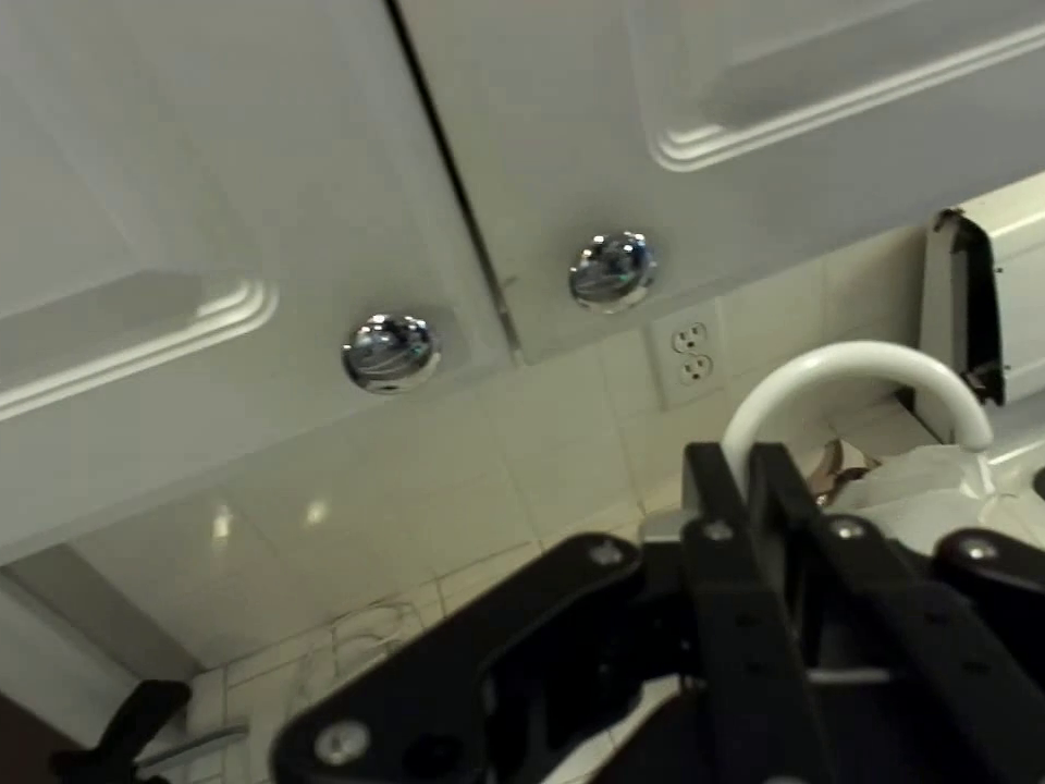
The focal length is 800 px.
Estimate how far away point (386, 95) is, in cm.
22.1
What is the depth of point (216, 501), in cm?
67.9
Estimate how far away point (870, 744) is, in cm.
8.6
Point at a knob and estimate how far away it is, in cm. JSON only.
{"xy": [612, 272], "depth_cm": 26.5}
